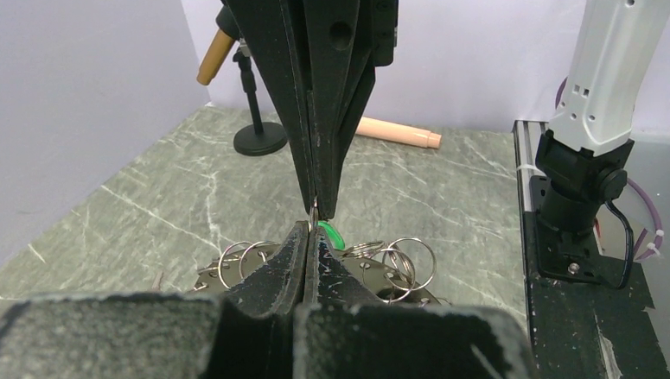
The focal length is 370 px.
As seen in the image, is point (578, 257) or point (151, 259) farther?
point (151, 259)

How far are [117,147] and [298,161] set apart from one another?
67.9cm

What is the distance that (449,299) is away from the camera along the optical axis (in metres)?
0.442

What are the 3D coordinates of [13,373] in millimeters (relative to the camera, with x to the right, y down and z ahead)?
(-26, 15, 29)

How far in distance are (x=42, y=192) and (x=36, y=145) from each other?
0.075 metres

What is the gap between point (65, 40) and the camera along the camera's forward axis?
0.576 m

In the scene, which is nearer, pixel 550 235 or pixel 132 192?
pixel 550 235

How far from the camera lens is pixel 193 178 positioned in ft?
2.198

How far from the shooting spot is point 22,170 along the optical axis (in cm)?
54.8

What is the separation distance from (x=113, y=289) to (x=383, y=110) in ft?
1.956

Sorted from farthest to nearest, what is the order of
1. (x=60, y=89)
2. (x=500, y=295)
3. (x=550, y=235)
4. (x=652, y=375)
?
(x=60, y=89), (x=550, y=235), (x=500, y=295), (x=652, y=375)

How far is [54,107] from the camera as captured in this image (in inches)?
22.73

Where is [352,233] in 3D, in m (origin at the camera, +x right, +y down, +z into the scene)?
(0.024, 0.063, 0.535)

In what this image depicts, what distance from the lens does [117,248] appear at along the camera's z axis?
0.544 m

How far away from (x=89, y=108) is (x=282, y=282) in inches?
27.80

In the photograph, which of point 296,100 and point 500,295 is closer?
point 296,100

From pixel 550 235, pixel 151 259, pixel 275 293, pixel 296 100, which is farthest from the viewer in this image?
pixel 151 259

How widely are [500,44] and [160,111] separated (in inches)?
26.94

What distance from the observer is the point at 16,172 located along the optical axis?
21.24 inches

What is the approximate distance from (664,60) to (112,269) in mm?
901

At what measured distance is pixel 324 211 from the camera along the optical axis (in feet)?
0.544

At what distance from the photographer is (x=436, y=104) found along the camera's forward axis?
766 millimetres

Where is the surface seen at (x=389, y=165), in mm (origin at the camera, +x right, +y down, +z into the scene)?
(95, -43, 659)
